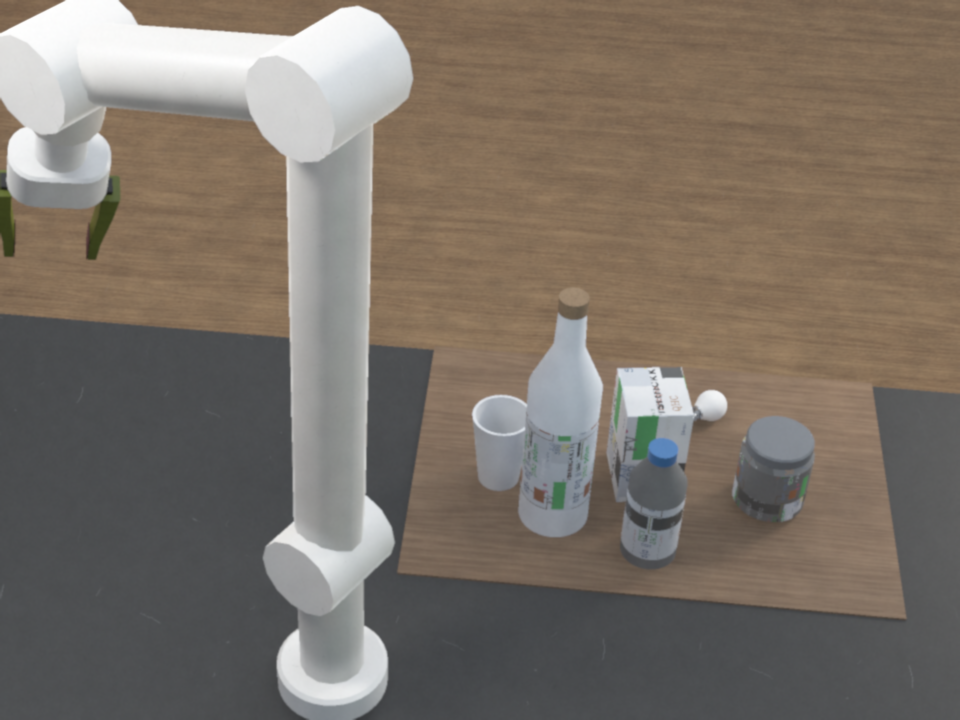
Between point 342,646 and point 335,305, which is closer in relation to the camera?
point 335,305

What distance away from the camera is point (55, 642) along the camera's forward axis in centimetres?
164.4

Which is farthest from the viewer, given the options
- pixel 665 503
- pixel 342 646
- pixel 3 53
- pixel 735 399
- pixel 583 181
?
pixel 583 181

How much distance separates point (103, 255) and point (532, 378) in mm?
1928

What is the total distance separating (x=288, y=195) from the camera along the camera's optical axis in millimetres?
1229

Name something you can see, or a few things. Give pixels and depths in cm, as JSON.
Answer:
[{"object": "bottle", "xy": [654, 507], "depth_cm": 168.7}, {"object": "jar", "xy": [774, 469], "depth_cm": 175.6}]

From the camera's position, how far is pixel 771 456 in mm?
1749

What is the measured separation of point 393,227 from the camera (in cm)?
351.7

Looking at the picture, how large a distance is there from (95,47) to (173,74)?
0.073 meters

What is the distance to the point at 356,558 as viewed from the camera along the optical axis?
4.816ft

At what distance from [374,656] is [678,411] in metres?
0.418

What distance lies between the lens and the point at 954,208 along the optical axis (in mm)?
3657

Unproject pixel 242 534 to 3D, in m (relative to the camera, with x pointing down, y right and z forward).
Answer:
(0.187, -0.255, 1.766)

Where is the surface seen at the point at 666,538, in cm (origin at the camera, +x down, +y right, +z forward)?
(18.7, 19.5, 172.0)

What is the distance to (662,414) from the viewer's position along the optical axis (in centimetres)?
174.2

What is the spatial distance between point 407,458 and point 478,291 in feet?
4.984

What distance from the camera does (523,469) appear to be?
1751 mm

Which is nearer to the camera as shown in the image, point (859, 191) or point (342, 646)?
point (342, 646)
